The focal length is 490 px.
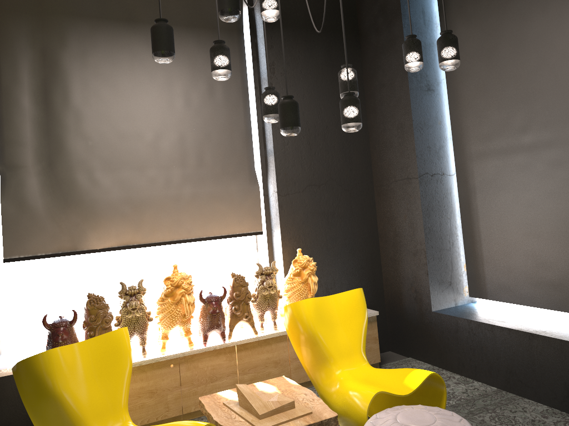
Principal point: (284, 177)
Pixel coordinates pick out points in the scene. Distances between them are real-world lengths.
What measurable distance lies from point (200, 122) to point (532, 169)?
9.41 feet

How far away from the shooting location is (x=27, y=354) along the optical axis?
3.88 meters

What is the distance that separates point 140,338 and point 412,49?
2787 millimetres

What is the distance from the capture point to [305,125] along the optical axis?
4800mm

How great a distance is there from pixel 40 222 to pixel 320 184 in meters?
2.48

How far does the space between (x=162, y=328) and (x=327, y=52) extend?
3.05m

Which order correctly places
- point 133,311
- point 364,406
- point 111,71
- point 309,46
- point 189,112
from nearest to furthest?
1. point 364,406
2. point 133,311
3. point 111,71
4. point 189,112
5. point 309,46

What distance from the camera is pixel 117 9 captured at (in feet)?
14.2

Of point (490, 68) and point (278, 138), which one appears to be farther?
point (278, 138)

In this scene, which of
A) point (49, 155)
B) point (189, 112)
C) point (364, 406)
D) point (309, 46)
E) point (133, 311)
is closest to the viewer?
point (364, 406)

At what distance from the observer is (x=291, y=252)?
4.61m

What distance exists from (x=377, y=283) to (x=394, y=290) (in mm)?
195

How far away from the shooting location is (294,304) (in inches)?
135

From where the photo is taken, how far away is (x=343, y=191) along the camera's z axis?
4.92 metres

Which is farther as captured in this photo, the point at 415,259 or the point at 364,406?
the point at 415,259

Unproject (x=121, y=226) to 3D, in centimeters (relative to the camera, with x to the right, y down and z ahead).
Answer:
(-138, 41, 416)

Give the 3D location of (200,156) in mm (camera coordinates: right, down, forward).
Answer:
(-777, -197, 4535)

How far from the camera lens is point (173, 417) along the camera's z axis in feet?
12.0

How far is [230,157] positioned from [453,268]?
2329 millimetres

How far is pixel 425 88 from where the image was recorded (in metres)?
4.61

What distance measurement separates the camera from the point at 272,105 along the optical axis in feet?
10.5

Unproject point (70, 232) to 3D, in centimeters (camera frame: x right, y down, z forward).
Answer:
(-175, 45, 401)

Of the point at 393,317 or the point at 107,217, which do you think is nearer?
the point at 107,217
